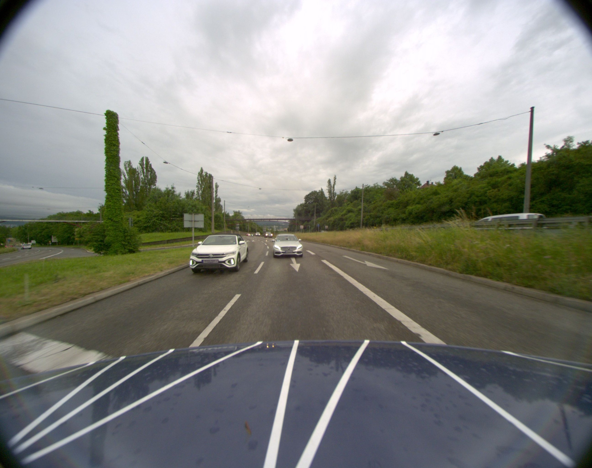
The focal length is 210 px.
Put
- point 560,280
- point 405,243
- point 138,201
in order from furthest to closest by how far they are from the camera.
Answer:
point 138,201 → point 405,243 → point 560,280

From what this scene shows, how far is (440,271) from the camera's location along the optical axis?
24.9 ft

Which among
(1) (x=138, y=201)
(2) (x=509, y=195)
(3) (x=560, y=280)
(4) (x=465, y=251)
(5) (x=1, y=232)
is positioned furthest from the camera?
(1) (x=138, y=201)

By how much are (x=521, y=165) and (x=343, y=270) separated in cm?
4003

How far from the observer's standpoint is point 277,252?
12.2 m

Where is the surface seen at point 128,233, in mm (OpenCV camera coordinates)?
(-14400, -255, 17705)

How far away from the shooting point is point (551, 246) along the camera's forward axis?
5.76m

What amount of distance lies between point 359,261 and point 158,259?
11.4 metres

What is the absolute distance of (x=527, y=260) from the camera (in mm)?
5537

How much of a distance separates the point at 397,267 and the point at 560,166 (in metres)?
21.7

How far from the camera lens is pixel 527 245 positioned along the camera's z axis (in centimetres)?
611

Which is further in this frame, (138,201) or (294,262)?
(138,201)

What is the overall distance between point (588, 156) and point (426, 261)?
76.7 feet

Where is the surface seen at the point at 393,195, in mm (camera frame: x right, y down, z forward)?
(22328, -9396, 48402)

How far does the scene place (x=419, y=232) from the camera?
11427mm

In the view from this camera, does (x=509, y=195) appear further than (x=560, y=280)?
Yes

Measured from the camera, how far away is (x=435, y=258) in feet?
27.5

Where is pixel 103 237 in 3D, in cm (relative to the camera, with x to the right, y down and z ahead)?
(-1576, 14, 1693)

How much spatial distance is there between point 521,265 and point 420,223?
32.2 metres

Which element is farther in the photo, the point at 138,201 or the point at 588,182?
the point at 138,201

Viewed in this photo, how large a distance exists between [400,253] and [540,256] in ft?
17.2

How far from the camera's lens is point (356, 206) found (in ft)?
221

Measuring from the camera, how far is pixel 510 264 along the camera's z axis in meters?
5.84
